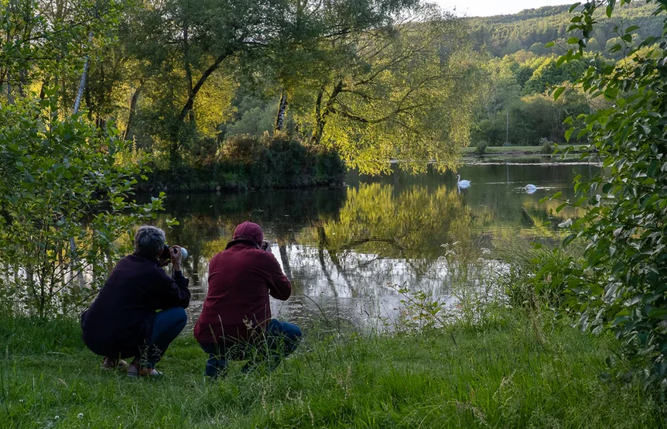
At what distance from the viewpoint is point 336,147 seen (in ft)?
110

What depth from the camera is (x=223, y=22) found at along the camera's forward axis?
2617 cm

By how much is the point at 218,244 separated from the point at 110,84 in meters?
16.4

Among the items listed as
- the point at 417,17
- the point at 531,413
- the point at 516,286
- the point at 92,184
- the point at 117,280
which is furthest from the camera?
the point at 417,17

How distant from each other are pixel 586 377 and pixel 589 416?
48 cm

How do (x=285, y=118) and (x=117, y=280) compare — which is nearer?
(x=117, y=280)

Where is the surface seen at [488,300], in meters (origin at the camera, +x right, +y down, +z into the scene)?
(2.10, 1.17, 8.02)

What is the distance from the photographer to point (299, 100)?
28.5 metres

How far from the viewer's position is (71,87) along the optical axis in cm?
2659

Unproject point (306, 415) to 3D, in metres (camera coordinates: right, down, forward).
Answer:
(-0.15, 1.12, 3.30)

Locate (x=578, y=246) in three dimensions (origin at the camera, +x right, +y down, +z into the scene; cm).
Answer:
(370, 49, 895)

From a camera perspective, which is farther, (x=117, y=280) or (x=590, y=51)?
(x=117, y=280)

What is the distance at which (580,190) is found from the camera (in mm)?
3109

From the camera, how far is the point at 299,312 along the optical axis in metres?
8.39

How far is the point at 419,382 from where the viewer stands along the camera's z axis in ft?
11.7

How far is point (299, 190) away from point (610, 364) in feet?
93.5

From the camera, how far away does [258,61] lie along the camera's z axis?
28.0m

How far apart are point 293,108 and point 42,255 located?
22842mm

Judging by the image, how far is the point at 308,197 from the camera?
27500mm

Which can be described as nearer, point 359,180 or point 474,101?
point 474,101

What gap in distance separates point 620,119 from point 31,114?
5956 millimetres

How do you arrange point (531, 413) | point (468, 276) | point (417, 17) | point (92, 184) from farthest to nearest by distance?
point (417, 17) → point (468, 276) → point (92, 184) → point (531, 413)

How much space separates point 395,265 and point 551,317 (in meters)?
6.67
